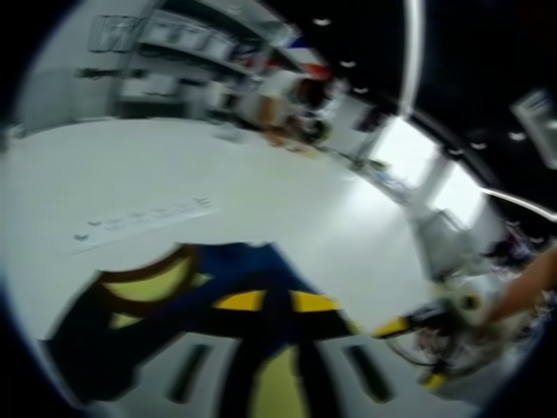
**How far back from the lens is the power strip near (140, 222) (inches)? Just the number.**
8.2

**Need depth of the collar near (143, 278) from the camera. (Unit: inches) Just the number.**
6.0

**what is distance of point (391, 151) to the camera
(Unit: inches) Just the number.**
179.1

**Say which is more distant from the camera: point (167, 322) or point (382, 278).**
point (382, 278)

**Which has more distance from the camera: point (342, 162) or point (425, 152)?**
point (425, 152)

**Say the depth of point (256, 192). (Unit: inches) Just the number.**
17.4

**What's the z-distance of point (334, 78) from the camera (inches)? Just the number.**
148.4

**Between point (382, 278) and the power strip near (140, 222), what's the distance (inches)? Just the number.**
19.3

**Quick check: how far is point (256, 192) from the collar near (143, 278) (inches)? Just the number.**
12.8

